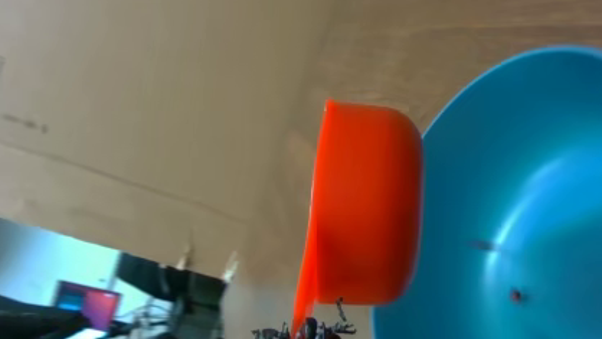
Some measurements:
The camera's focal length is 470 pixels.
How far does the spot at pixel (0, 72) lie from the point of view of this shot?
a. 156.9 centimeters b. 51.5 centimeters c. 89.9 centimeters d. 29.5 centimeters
c
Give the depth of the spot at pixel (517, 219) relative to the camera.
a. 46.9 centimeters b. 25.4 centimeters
b
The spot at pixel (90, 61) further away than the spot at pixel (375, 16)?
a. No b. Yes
b
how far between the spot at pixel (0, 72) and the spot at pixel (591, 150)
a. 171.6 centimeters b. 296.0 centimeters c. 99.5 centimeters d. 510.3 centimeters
c
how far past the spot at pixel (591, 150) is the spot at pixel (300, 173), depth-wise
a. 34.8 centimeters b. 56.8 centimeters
b
